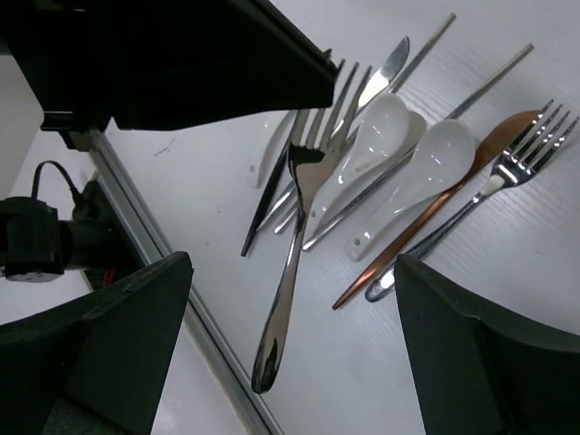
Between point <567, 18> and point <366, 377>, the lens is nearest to point <567, 18>.
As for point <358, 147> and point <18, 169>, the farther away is point <18, 169>.
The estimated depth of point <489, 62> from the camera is 27.2cm.
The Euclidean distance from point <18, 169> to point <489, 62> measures 76.1cm.
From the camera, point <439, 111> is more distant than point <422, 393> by 17.9cm.
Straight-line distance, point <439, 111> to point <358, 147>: 6.9cm.
